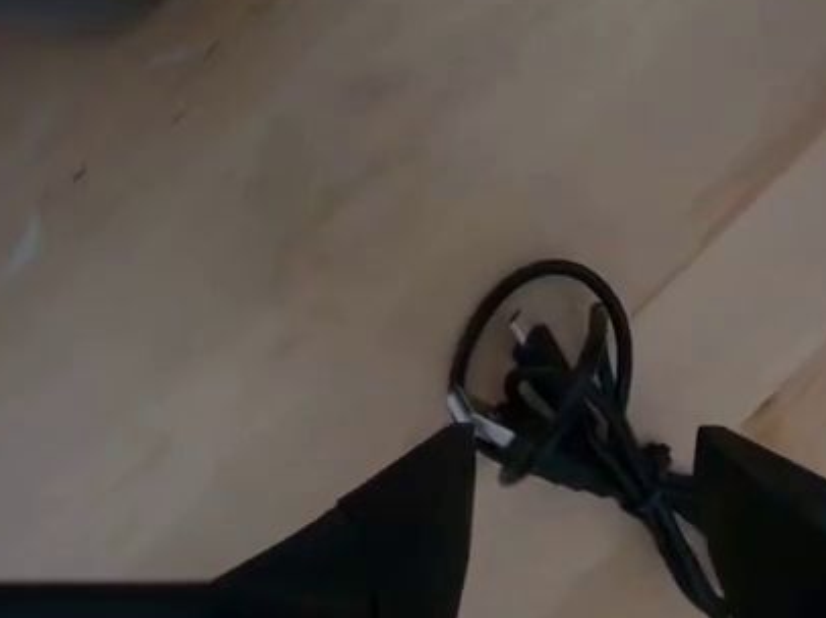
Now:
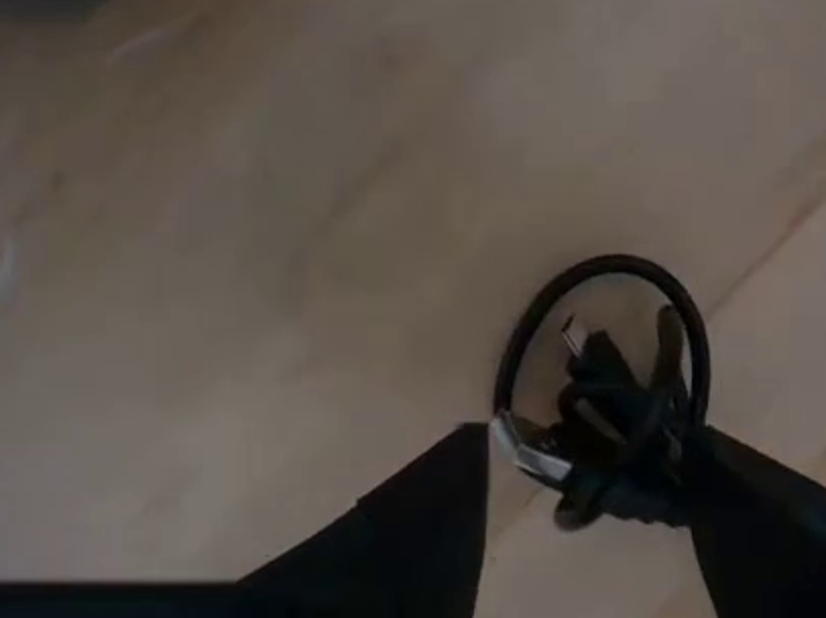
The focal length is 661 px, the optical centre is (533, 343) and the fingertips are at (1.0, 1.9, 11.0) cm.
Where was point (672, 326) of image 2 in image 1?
[600, 319]
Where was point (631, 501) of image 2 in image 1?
[562, 469]
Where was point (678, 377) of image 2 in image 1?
[604, 360]
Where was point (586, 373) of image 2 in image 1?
[528, 359]
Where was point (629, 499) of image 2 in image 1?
[560, 467]
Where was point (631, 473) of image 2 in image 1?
[561, 442]
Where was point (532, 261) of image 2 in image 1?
[486, 262]
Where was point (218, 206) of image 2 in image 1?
[220, 203]
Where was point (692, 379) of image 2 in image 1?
[618, 365]
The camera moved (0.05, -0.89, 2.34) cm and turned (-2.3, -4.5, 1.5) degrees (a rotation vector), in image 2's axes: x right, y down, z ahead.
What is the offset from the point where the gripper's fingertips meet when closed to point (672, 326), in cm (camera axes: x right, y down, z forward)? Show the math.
Same point in image 1: (600, 319)
Lens distortion: small
Without the rotation = (600, 319) rotated by (2.3, 4.5, -1.5) degrees = (652, 289)
Parallax in y = 289 - 326 = -37 px
Pixels from centre = 289 - 343 = -54 px
Depth = (focal length * move down - pixels from centre * move ahead) / parallax = (661 * (-0.89) - (-54) * 2.34) / (-37) = (-588.29 - (-126.36)) / (-37) = -461.93 / (-37) = 12.5 cm
Right of the camera = (x - centre x) * depth / focal length = (672 - 533) * 12.5 / 661 = 2.6 cm
Down from the camera = (y - centre y) * depth / focal length = (326 - 343) * 12.5 / 661 = -0.3 cm
Offset = (right, down, depth) - fingertips = (2.6, -0.3, 12.5) - (1.0, 1.9, 11.0) = (1.6, -2.2, 1.5) cm
Would closing now pinch that exact spot? no
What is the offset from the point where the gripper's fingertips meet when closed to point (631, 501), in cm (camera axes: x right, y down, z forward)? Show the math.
Same point in image 1: (562, 469)
Lens distortion: small
Without the rotation = (562, 469) rotated by (2.3, 4.5, -1.5) degrees = (617, 441)
Parallax in y = 441 - 501 = -60 px
Pixels from centre = 441 - 343 = 98 px
Depth = (focal length * move down - pixels from centre * move ahead) / parallax = (661 * (-0.89) - 98 * 2.34) / (-60) = (-588.29 - 229.32) / (-60) = -817.61 / (-60) = 13.6 cm
Right of the camera = (x - centre x) * depth / focal length = (631 - 533) * 13.6 / 661 = 2.0 cm
Down from the camera = (y - centre y) * depth / focal length = (501 - 343) * 13.6 / 661 = 3.3 cm
Offset = (right, down, depth) - fingertips = (2.0, 3.3, 13.6) - (1.0, 1.9, 11.0) = (1.0, 1.4, 2.6) cm
Would closing now pinch that exact spot? no
